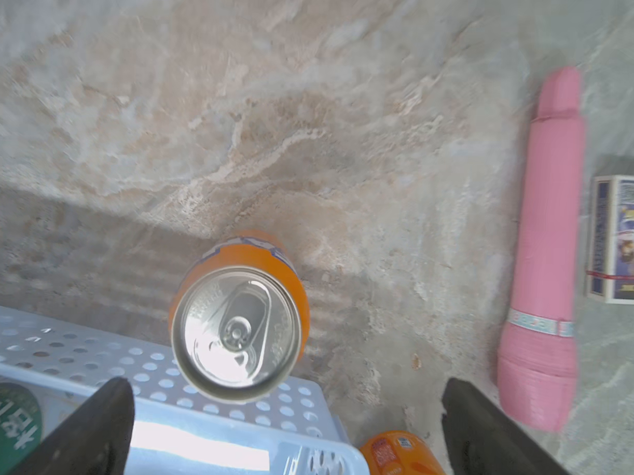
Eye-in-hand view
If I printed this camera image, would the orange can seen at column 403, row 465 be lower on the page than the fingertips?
yep

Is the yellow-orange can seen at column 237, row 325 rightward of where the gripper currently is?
nope

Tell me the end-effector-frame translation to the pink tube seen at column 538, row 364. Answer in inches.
right: 6.5 in, then down: 4.3 in, then forward: 3.9 in

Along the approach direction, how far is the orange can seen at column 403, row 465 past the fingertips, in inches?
approx. 2.7 in

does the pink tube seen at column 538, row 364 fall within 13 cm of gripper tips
nope

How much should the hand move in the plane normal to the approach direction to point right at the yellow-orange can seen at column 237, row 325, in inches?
left: 0.9 in, then down: 1.0 in

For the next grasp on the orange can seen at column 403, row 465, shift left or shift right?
right

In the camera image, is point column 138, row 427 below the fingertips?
yep

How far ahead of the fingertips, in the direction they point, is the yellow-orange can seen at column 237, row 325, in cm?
approx. 4.6 cm

